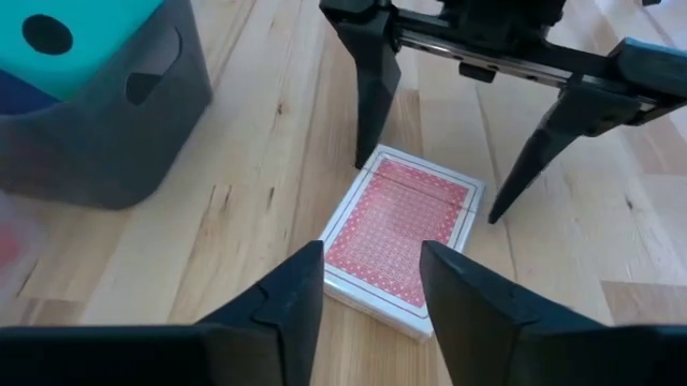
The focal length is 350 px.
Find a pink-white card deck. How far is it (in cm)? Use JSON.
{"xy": [409, 204], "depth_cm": 18.6}
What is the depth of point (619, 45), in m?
0.151
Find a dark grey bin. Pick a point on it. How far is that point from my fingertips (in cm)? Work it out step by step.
Where the fingertips would meet: pixel (378, 257), depth ≈ 11.0 cm
Dark grey bin: pixel (89, 150), depth ≈ 16.4 cm
Forward = object depth − fingertip depth = 16.4 − 11.0 = 5.4 cm
Right of the fingertips ≈ -13.2 cm
Down from the fingertips ≈ -4.1 cm
Straight-line distance = √(forward² + right² + down²) = √(5.4² + (-13.2)² + (-4.1)²) = 14.8 cm
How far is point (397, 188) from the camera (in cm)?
19.2
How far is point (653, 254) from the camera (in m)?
0.187
